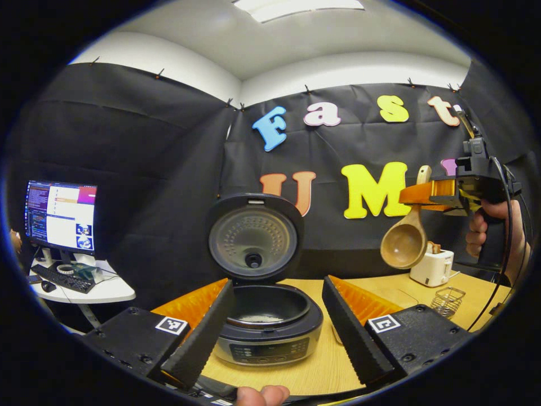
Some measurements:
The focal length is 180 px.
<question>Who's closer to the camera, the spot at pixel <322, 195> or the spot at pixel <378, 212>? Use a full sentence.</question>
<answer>Between the spot at pixel <322, 195> and the spot at pixel <378, 212>, the one that comes first in depth is the spot at pixel <378, 212>.</answer>
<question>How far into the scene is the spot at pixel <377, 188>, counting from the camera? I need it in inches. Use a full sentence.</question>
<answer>From where the picture was taken, the spot at pixel <377, 188> is about 26.9 inches away.</answer>
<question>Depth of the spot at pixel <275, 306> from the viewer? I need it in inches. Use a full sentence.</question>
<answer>The spot at pixel <275, 306> lies at roughly 13.3 inches from the camera.</answer>
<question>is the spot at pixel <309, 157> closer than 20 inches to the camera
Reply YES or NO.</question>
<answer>NO</answer>
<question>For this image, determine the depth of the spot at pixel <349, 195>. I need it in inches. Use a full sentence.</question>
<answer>As far as I can tell, the spot at pixel <349, 195> is 29.4 inches from the camera.</answer>
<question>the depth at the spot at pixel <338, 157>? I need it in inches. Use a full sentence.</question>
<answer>The depth of the spot at pixel <338, 157> is 31.2 inches.</answer>
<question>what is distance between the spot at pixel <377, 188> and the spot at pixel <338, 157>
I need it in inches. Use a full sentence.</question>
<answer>The spot at pixel <377, 188> and the spot at pixel <338, 157> sit about 9.8 inches from each other.</answer>
